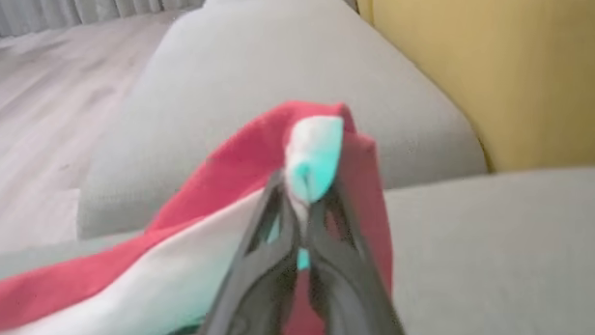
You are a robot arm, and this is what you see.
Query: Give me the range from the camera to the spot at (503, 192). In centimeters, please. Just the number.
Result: 42.7
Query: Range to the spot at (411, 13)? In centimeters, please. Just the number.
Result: 99.8
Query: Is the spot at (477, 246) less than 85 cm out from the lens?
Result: yes
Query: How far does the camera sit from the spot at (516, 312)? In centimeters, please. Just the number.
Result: 30.8
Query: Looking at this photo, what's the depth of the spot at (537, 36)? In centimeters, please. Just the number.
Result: 51.8
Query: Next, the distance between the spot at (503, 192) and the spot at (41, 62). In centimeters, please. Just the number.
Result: 287.2
